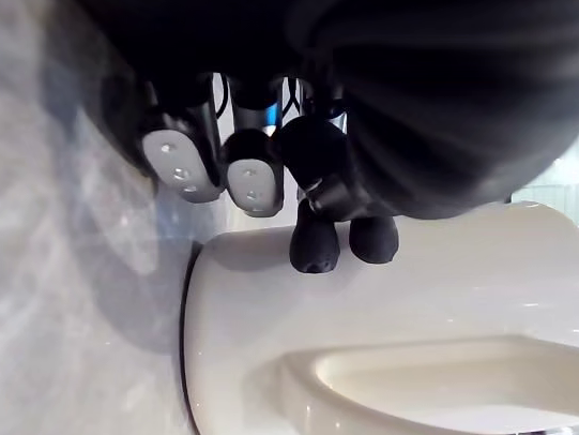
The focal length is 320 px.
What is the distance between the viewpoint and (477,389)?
4.34 inches

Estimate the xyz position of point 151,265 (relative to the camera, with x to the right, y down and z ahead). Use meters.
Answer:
(-0.037, 0.013, 0.089)

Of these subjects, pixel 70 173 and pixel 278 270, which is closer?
pixel 70 173

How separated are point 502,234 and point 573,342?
4.8 cm

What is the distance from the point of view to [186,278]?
140 millimetres

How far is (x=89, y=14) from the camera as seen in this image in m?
0.08

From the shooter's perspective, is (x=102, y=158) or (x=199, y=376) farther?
(x=199, y=376)

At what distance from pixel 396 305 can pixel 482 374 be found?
0.04 m

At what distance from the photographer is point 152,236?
89 mm

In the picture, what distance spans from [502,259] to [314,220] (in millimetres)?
85

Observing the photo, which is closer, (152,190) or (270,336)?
(152,190)

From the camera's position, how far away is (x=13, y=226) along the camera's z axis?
1.82 inches

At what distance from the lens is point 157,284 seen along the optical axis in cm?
9.7

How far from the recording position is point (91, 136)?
0.07 m

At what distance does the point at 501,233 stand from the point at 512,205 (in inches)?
0.82

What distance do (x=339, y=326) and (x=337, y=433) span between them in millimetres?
39

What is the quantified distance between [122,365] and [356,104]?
0.314 ft

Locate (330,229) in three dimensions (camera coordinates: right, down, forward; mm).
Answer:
(14, 4, 105)

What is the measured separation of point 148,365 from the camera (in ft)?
0.37

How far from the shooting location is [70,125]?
0.242 feet

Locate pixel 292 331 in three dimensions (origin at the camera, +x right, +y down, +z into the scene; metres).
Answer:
(0.002, 0.047, 0.131)
